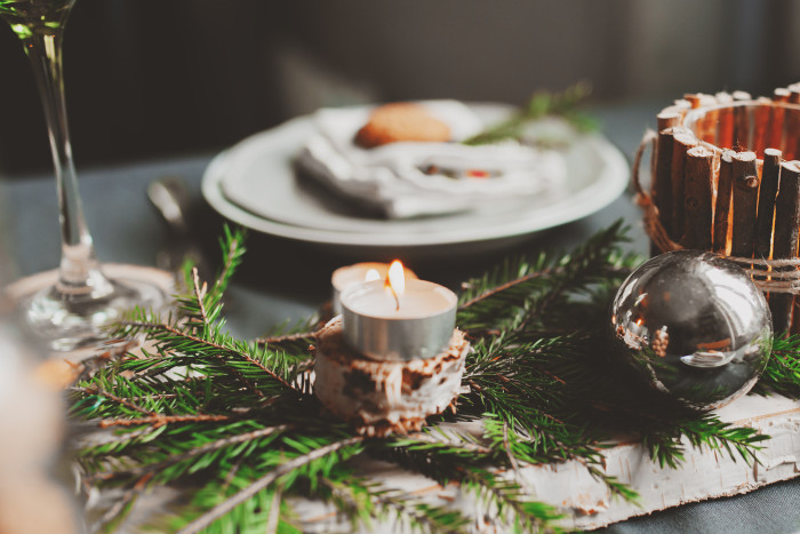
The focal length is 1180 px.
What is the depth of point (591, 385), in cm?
46.7
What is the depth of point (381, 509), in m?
0.41
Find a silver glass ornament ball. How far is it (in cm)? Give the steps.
Location: (693, 327)
Edges: (626, 279), (759, 375)
Size in pixels = sqrt((759 - 626)^2 + (375 - 279)^2) = 164 px
True size ≈ 6.1 cm
Depth = focal length * true size / size in pixels = 1180 * 6.1 / 164 = 43.9 cm
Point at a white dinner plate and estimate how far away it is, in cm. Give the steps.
Location: (415, 234)
Edges: (202, 190), (614, 197)
Size in pixels = sqrt((614 - 202)^2 + (197 - 190)^2) = 412 px
True size ≈ 22.6 cm
Depth = focal length * true size / size in pixels = 1180 * 22.6 / 412 = 64.7 cm
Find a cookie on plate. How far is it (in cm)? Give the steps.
Location: (401, 126)
Edges: (358, 130), (447, 125)
Size in pixels = sqrt((447 - 358)^2 + (130 - 125)^2) = 89 px
True size ≈ 5.4 cm
Depth = focal length * true size / size in pixels = 1180 * 5.4 / 89 = 71.6 cm
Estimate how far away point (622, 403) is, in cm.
45.7
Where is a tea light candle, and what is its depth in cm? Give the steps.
Location: (398, 317)
Edges: (343, 317), (454, 317)
Size in pixels = 454 - 343 = 111 px
True size ≈ 4.0 cm
Depth = focal length * true size / size in pixels = 1180 * 4.0 / 111 = 42.5 cm
